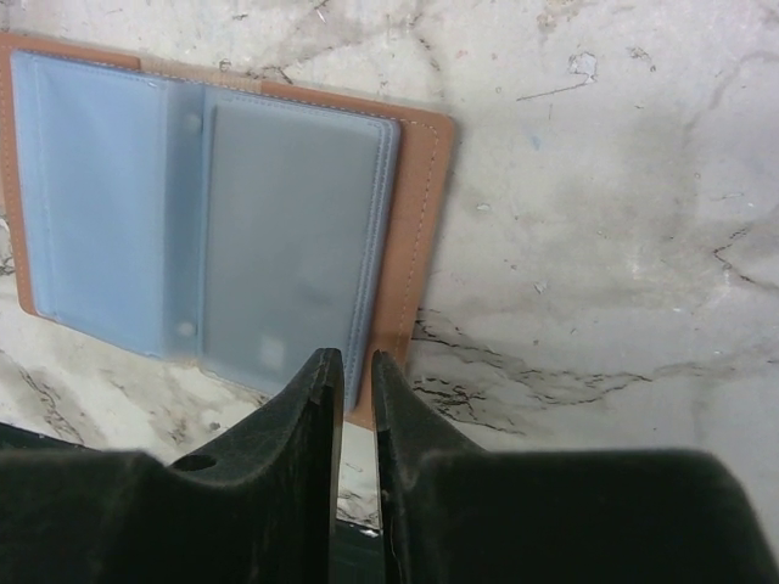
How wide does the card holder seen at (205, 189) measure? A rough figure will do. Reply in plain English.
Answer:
Width-wise, the card holder seen at (205, 189) comes in at 10 cm.
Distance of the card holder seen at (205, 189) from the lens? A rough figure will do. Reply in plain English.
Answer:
Seen from the camera, the card holder seen at (205, 189) lies at a depth of 17 cm.
